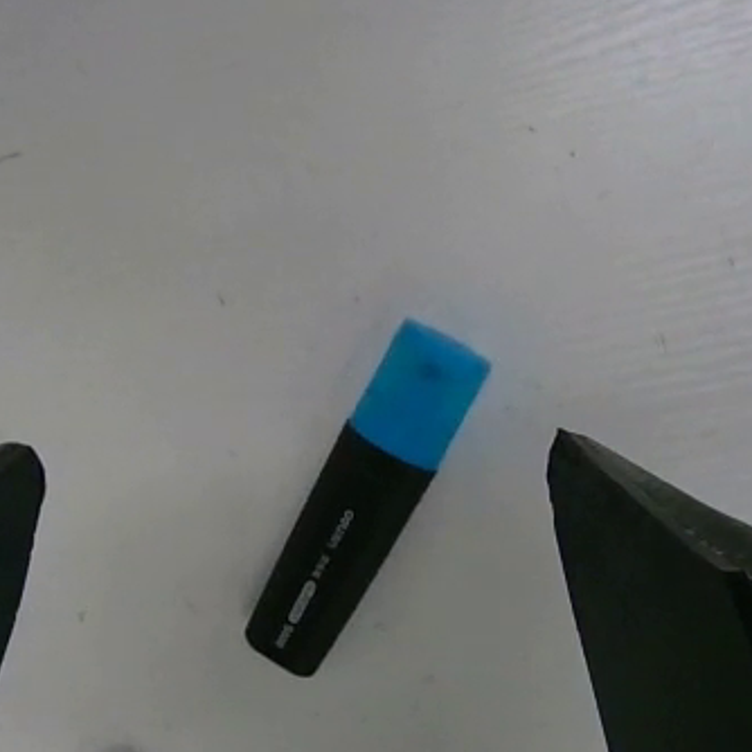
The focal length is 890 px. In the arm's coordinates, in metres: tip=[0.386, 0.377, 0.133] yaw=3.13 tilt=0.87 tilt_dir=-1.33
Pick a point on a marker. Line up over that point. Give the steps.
Marker: pixel (381, 462)
Where the gripper would land: (398, 404)
Offset right in the picture ≈ -0.005 m
Offset up in the picture ≈ -0.015 m
Picture right, in the arm's axes = (cos(yaw), sin(yaw)) = (cos(3.13), sin(3.13)) = (-1.000, 0.012)
Picture up, in the arm's axes = (-sin(yaw), cos(yaw)) = (-0.012, -1.000)
Move = offset right · picture right + offset up · picture up = -0.005 · (-1.000, 0.012) + (-0.015) · (-0.012, -1.000) = (0.005, 0.015) m
Goal = tip + move = (0.386, 0.377) + (0.005, 0.015) = (0.391, 0.392) m
Length of the move = √(0.005² + 0.015²) = 0.016 m
Lined up before moving (within 0.02 m)? 0.016 < 0.02, so yes
